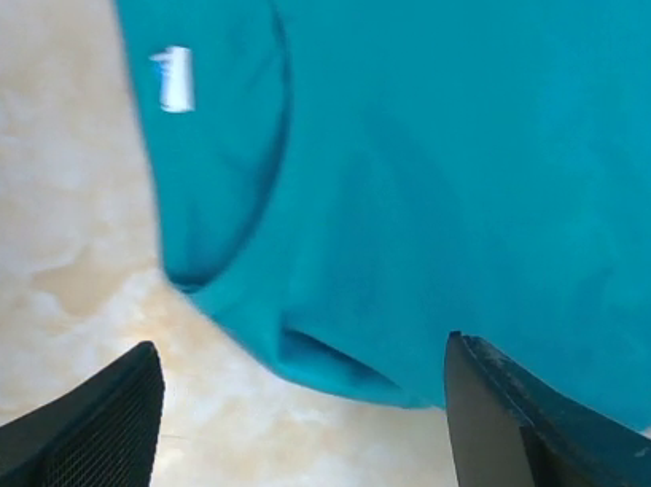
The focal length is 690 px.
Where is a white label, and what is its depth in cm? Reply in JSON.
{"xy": [172, 61], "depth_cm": 30.0}
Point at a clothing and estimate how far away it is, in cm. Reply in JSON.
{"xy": [575, 129], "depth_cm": 36.8}
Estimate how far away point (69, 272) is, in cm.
30.3
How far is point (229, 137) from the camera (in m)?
0.31
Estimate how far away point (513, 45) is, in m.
0.35
